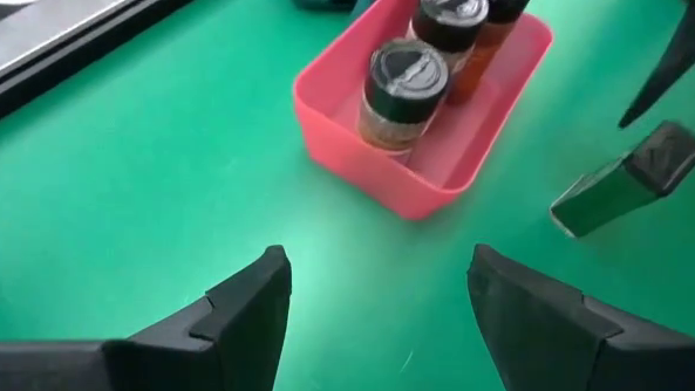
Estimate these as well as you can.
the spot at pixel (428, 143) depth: 31.5 centimetres
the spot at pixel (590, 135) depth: 34.4 centimetres
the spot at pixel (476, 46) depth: 27.8 centimetres
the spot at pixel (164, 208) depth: 26.5 centimetres
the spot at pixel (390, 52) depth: 20.7 centimetres
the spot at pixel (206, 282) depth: 24.8 centimetres
